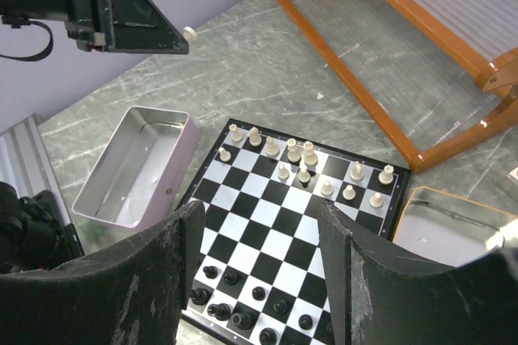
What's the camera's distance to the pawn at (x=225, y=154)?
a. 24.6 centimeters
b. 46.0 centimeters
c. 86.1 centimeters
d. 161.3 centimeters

b. 46.0 centimeters

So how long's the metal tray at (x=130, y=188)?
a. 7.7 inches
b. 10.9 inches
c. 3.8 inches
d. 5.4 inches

a. 7.7 inches

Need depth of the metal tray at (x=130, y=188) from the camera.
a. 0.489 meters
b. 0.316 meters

a. 0.489 meters

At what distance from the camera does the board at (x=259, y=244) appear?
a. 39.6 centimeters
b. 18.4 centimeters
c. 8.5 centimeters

a. 39.6 centimeters

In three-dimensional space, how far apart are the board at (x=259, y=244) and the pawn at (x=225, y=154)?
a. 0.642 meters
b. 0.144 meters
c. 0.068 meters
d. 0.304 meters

b. 0.144 meters

